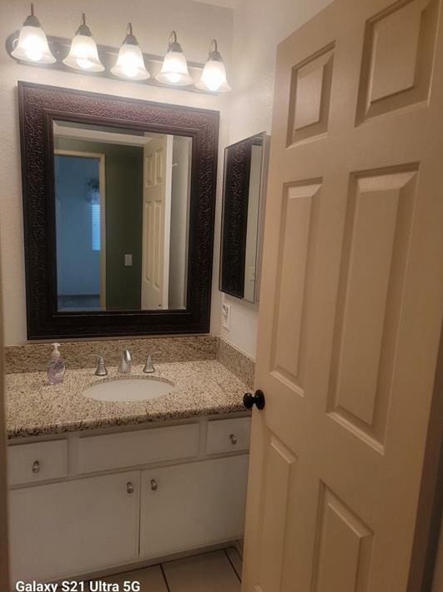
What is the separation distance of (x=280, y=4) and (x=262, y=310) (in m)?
1.11

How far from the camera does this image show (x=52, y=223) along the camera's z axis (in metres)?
1.75

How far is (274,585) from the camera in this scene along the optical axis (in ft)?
4.14

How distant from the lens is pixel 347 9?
0.94m

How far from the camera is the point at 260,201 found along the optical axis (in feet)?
5.32

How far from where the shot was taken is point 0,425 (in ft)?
1.99

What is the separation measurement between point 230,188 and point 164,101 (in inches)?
18.8

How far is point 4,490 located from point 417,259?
0.79 m

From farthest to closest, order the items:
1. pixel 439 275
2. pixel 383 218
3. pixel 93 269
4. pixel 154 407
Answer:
pixel 93 269
pixel 154 407
pixel 383 218
pixel 439 275

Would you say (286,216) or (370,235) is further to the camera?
(286,216)

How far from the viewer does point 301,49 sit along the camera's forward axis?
1120mm

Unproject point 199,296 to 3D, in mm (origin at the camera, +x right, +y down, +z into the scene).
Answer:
(-107, 5, 2039)

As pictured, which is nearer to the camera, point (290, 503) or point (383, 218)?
point (383, 218)

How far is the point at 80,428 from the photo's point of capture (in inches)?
55.9

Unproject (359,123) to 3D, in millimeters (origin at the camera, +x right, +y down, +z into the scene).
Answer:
(304, -378, 907)

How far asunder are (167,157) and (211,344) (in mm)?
920

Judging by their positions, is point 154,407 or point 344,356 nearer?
point 344,356

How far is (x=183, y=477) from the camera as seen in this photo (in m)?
1.66

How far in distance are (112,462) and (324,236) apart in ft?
3.75

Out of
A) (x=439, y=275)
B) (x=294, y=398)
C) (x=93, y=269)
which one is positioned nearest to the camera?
(x=439, y=275)

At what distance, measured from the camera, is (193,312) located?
2.04m

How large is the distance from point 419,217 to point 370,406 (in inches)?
15.9

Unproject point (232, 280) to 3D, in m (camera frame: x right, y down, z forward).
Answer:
(0.05, -0.07, 1.89)
